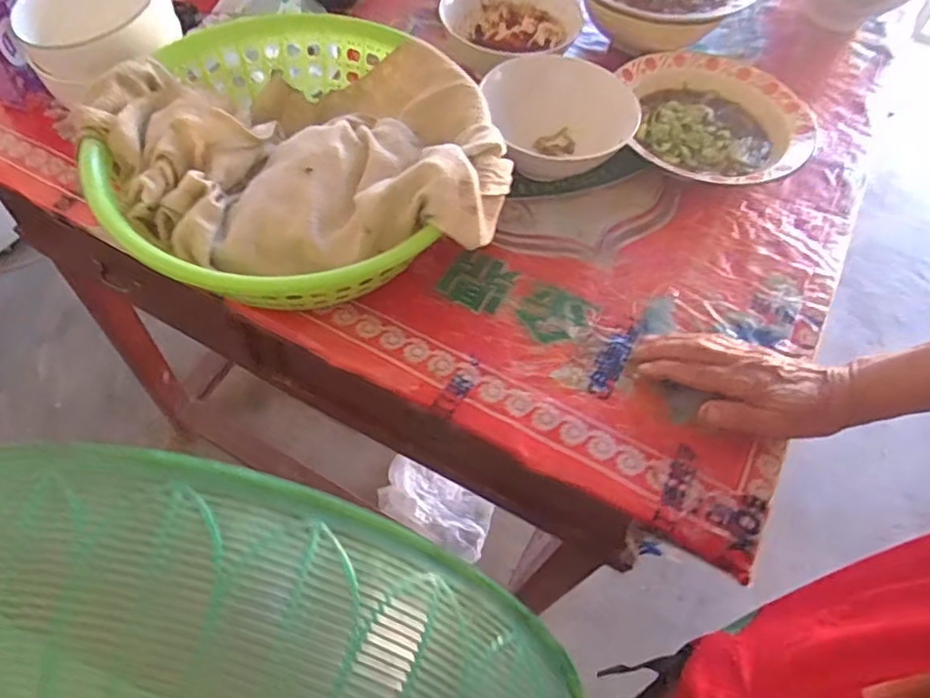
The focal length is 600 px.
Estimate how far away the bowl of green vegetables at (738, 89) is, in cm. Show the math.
Endpoints: (618, 77), (817, 114)
True span ≈ 21.7 cm
Span in pixels = √((817 - 618)² + (114 - 77)²) = 202 px
Depth = focal length · true span / span in pixels = 600 · 21.7 / 202 = 64.5 cm
